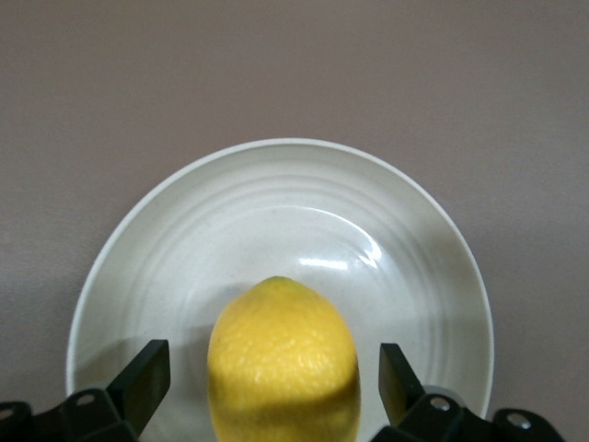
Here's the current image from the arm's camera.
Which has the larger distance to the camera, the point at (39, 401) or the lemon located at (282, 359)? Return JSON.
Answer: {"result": "point at (39, 401)"}
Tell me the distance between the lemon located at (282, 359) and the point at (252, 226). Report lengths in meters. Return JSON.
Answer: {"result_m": 0.079}
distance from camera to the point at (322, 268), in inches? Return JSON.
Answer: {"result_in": 7.5}
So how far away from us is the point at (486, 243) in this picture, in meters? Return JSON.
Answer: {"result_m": 0.218}
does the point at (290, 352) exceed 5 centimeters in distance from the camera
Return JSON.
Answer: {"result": true}
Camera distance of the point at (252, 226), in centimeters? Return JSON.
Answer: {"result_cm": 18.3}
